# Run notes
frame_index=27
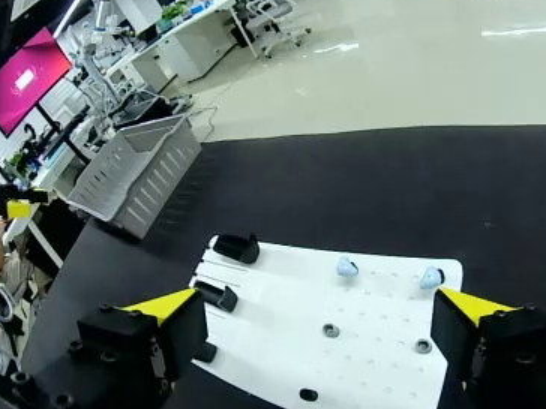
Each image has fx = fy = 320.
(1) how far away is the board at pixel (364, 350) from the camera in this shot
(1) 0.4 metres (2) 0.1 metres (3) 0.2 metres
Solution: 3
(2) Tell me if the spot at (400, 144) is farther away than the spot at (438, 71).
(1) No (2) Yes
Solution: 1
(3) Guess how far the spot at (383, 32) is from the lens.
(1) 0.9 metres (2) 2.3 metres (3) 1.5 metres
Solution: 2
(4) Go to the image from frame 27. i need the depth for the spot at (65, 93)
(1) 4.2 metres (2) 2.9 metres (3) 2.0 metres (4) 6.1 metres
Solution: 1
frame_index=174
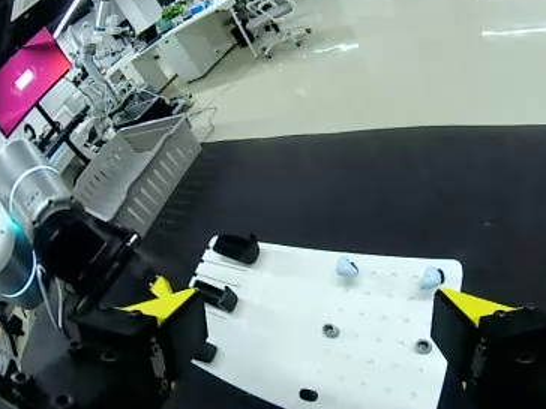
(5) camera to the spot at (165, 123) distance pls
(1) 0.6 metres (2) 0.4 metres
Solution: 1
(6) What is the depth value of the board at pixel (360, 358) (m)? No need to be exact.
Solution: 0.2 metres.
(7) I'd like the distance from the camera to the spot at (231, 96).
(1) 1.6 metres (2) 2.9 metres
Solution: 2
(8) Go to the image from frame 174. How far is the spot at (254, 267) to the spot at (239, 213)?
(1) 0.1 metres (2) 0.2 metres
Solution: 1
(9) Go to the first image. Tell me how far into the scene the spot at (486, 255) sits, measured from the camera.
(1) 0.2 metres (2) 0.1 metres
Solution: 1
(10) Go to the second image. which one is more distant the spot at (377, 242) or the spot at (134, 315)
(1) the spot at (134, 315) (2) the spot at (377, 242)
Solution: 2
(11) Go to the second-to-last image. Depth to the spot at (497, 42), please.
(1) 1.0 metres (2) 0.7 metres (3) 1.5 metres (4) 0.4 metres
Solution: 3
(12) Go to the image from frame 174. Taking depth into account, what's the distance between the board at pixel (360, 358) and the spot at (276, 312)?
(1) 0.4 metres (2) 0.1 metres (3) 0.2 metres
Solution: 2
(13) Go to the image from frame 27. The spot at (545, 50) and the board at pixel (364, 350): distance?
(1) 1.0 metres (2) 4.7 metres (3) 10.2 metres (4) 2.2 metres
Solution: 4
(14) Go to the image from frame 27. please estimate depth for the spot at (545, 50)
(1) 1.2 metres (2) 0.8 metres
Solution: 1
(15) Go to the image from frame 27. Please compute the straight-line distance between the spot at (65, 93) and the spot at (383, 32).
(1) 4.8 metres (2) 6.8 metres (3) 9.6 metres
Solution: 1
